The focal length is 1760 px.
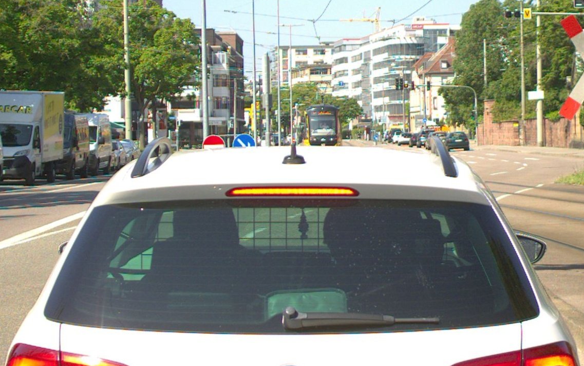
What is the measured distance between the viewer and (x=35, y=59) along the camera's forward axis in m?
64.8

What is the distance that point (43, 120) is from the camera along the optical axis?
58.9 metres

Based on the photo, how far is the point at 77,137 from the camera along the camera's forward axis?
63181mm

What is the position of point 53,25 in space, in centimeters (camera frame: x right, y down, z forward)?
(-864, -567, 6403)

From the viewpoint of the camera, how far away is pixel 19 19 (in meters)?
63.6

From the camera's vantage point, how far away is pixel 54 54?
74944 millimetres

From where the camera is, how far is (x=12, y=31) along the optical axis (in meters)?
65.4

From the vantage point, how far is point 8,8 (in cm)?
6318

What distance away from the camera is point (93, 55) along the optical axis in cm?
7505

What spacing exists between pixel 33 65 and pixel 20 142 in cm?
755

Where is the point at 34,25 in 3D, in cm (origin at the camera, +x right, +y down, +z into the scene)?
(-966, -584, 6624)

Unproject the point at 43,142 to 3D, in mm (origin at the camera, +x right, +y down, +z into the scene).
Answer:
(-8168, -1305, 58082)

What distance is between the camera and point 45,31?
64016 mm
